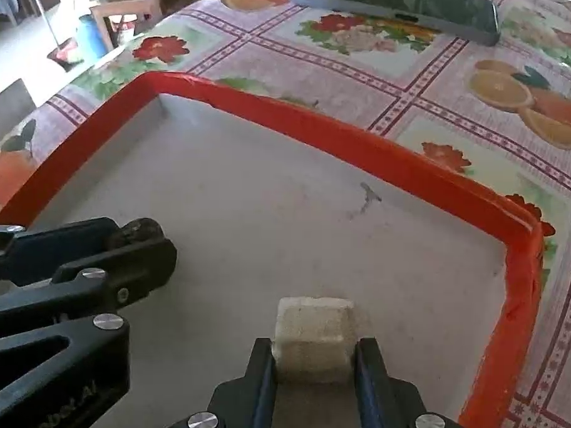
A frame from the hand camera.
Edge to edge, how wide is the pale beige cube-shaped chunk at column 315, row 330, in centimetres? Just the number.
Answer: 2.4
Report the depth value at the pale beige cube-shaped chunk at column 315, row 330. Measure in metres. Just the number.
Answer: 0.112
